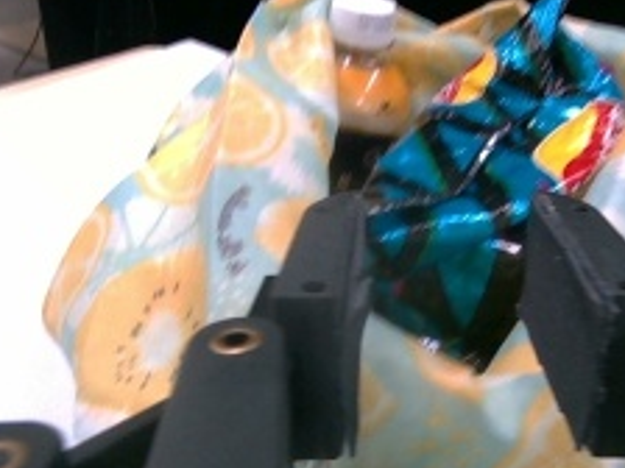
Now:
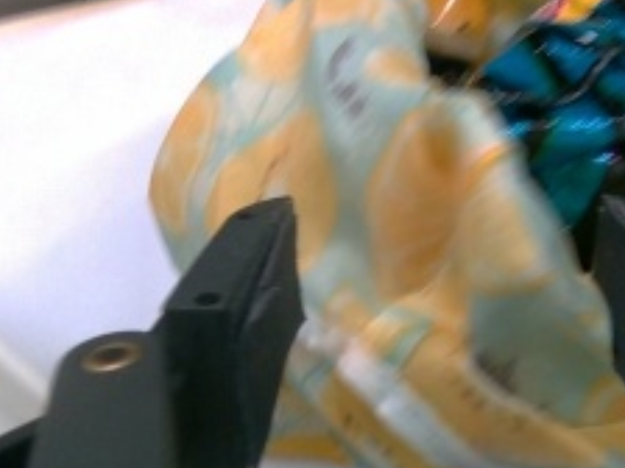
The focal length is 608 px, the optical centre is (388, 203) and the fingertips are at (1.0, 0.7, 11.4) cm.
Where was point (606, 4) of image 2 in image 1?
[497, 81]
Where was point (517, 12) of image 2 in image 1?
[432, 84]
